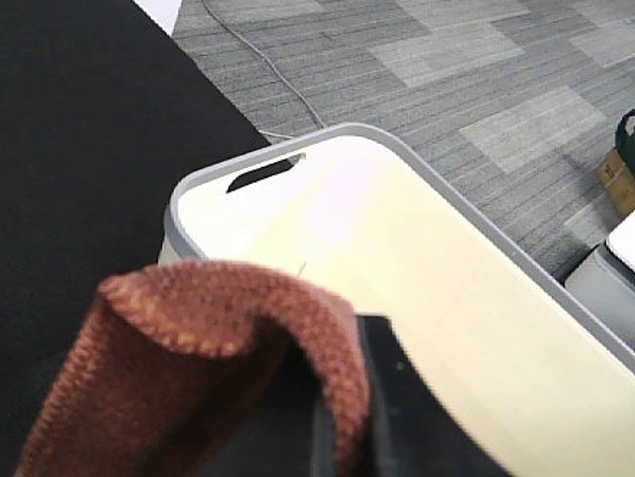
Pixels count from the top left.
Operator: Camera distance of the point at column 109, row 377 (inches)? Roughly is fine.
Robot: 5 inches
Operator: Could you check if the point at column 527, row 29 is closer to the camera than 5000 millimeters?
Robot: yes
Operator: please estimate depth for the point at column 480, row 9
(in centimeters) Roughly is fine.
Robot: 343 centimeters
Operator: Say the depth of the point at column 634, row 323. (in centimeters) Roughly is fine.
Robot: 204 centimeters
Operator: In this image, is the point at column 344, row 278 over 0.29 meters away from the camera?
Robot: yes
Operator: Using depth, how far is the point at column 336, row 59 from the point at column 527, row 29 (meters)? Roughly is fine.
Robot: 1.37 meters
